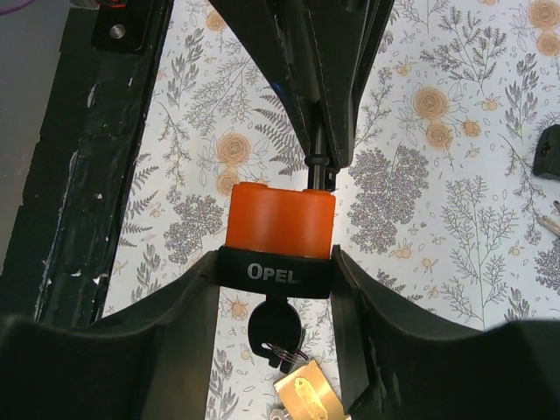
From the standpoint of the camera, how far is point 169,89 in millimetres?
423

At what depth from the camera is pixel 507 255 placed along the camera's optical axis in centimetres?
36.9

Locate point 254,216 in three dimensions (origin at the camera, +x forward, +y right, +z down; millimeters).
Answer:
(135, -10, 1)

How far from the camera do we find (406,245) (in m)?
0.377

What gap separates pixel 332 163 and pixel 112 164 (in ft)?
1.154

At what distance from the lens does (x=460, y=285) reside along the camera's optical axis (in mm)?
367

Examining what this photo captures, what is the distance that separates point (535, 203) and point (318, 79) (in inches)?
14.74

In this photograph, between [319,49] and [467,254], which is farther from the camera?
[467,254]

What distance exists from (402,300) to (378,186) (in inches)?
12.28

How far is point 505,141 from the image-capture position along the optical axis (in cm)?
38.9

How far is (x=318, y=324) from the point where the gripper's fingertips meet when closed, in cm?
24.5

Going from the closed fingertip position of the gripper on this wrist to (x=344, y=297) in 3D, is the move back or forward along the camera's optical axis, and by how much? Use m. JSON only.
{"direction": "back", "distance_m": 0.040}

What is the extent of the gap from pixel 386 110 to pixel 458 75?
0.098 metres

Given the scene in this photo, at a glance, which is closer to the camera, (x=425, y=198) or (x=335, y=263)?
(x=335, y=263)

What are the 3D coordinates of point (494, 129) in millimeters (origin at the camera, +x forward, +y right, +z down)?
(392, 247, -98)

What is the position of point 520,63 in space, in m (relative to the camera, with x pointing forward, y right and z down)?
(0.403, 0.285, -0.179)

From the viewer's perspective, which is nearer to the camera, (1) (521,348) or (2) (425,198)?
(1) (521,348)

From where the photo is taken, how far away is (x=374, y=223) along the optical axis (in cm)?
38.3

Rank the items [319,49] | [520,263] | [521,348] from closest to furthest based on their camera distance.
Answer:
[521,348] → [319,49] → [520,263]

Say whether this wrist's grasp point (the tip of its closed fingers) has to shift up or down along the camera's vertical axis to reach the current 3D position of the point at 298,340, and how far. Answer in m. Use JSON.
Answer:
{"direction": "down", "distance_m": 0.033}

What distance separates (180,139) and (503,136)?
37.6cm

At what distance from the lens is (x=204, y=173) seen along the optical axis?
0.403 meters

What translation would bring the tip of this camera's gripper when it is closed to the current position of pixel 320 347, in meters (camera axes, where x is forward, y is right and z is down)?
(0.216, 0.044, 0.124)

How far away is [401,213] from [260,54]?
306mm

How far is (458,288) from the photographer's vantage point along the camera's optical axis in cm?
36.7

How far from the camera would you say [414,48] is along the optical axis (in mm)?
414

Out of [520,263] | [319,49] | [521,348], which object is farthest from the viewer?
[520,263]
